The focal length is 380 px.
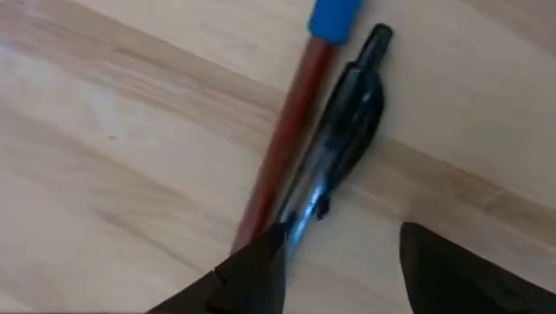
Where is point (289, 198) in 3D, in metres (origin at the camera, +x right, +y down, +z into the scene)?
(0.003, 0.011, 0.102)

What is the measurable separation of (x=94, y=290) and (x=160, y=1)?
4.28 inches

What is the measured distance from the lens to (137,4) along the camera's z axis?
4.36 inches

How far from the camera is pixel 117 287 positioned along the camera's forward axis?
142 mm

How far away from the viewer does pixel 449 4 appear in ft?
0.271

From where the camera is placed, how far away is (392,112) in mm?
93

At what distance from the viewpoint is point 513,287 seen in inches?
2.47

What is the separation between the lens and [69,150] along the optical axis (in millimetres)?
134

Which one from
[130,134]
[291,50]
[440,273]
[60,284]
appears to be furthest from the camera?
[60,284]

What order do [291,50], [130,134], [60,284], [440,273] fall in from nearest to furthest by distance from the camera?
[440,273] → [291,50] → [130,134] → [60,284]

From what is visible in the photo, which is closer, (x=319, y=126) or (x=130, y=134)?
(x=319, y=126)

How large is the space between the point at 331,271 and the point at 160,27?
86 millimetres

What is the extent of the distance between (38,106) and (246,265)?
0.334ft

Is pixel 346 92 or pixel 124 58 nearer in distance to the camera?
pixel 346 92

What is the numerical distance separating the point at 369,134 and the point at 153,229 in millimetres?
80

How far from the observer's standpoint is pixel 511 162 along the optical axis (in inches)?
3.37

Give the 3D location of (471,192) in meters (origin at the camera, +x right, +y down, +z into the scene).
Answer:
(0.049, 0.009, 0.090)

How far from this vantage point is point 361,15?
0.295 feet

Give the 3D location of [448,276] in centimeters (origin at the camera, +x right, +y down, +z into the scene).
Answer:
(3.5, 2.4, 7.3)

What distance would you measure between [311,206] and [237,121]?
32 millimetres

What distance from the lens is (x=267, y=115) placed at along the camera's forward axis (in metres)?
0.105

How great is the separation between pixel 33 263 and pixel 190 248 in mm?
77

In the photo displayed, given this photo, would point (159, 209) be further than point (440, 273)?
Yes
